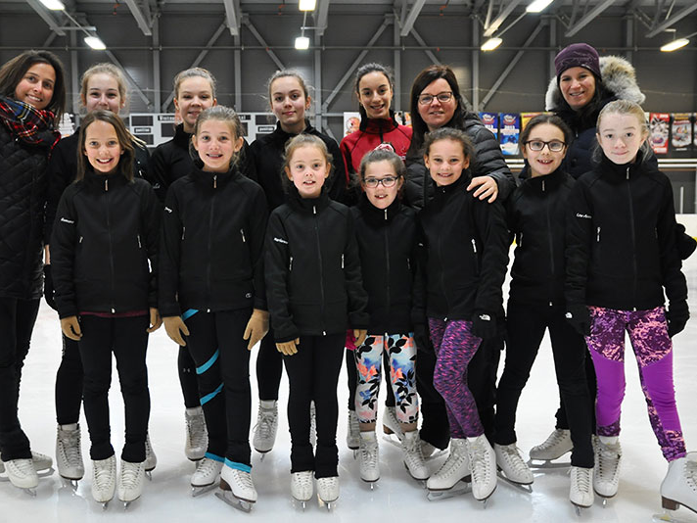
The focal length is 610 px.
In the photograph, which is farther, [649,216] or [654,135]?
[654,135]

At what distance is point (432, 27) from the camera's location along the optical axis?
13543mm

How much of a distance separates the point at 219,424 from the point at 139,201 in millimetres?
843

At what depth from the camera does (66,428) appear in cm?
225

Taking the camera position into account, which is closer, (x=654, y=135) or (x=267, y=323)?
(x=267, y=323)

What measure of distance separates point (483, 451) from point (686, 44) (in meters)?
14.8

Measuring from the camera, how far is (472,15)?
13362mm

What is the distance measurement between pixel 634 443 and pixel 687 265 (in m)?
6.94

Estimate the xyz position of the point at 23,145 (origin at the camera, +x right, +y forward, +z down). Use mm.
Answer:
(-1151, 2152, -411)

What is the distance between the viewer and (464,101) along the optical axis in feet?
7.92

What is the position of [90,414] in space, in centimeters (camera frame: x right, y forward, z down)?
(-87, 206, 52)

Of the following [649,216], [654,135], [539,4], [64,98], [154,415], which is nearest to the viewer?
[649,216]

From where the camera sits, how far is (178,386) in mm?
3516

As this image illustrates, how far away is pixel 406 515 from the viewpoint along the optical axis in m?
2.00

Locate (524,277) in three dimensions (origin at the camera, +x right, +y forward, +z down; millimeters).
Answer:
(603, 2115, 56)

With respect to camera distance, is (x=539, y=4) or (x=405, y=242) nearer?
(x=405, y=242)

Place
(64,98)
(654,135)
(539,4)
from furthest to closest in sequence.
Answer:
(654,135)
(539,4)
(64,98)

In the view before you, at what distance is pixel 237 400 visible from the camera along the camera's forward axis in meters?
2.08

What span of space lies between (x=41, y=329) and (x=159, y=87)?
9.11 meters

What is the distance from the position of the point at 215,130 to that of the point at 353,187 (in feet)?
1.94

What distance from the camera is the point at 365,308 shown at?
2.13 meters

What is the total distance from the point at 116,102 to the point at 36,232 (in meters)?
0.59

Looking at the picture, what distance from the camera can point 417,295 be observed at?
2.17 m
